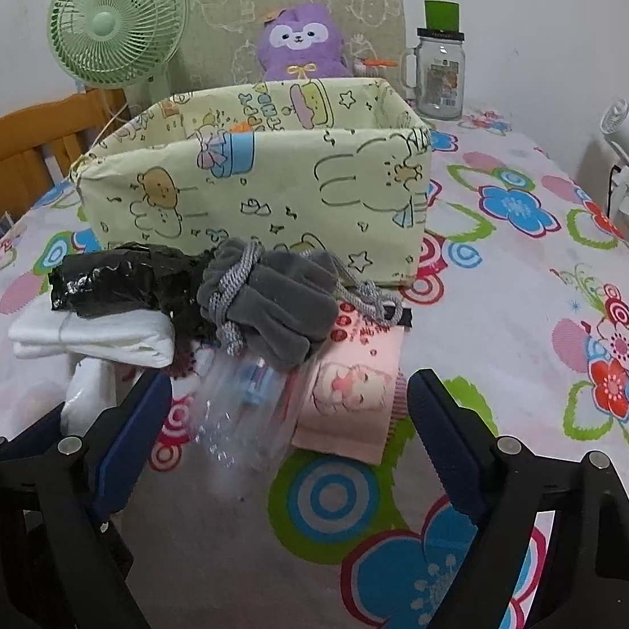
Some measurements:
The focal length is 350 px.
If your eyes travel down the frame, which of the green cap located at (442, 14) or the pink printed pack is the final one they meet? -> The pink printed pack.
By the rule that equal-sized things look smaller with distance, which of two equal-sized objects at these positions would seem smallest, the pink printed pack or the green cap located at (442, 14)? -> The green cap.
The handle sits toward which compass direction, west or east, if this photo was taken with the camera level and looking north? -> East.
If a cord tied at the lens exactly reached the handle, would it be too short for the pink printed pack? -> No.
